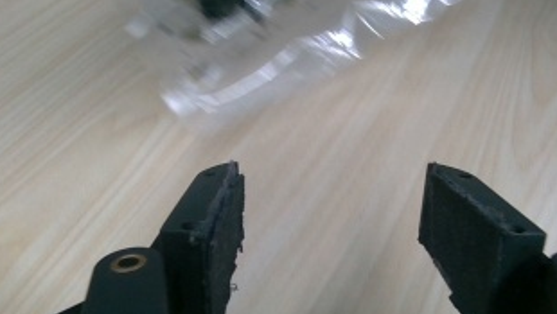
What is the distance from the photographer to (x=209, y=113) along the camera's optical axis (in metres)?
0.203

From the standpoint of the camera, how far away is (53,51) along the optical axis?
0.247 m

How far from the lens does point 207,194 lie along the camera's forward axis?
0.279 ft

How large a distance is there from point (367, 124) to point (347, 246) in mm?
64

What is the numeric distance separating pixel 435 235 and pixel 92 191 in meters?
0.153

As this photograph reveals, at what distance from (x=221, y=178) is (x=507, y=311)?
6.6 cm

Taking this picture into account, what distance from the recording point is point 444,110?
189mm

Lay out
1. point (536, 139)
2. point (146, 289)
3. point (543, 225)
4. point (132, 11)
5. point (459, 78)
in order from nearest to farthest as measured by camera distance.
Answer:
1. point (146, 289)
2. point (543, 225)
3. point (536, 139)
4. point (459, 78)
5. point (132, 11)

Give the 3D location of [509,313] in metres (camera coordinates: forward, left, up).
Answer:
(0.071, -0.044, -0.030)

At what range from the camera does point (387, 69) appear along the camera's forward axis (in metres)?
0.209

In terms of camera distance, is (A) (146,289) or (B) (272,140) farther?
(B) (272,140)

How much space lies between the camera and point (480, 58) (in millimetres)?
206

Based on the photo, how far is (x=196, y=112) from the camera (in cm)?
20.5

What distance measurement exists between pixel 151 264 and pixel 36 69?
0.221 metres

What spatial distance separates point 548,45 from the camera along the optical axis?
207mm

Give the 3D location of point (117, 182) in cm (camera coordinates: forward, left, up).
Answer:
(18.5, 7.5, -1.2)

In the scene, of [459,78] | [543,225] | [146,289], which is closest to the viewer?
[146,289]

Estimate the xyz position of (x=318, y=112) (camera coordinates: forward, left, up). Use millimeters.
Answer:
(196, -21, 22)

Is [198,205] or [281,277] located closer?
[198,205]

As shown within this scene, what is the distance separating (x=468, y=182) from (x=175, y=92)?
0.167 metres

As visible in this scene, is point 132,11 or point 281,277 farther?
point 132,11

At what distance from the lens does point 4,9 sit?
0.910 feet
